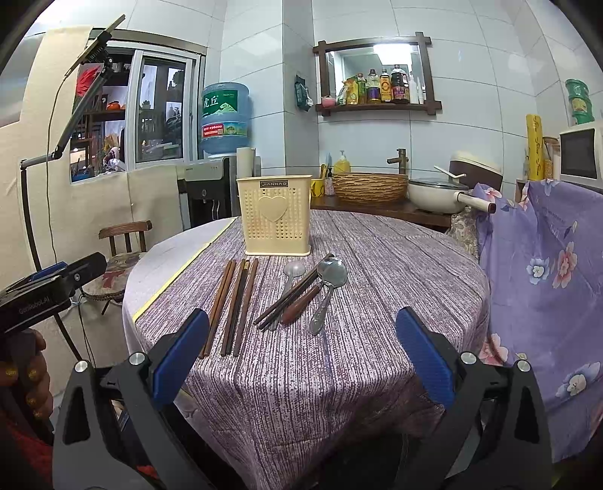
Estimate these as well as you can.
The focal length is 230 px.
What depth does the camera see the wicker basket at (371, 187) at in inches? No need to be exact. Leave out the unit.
37

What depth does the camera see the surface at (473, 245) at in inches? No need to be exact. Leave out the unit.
28

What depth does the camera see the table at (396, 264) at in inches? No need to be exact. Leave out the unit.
16

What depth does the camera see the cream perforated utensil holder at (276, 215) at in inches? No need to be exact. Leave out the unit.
17

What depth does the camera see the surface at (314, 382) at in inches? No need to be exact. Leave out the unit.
7

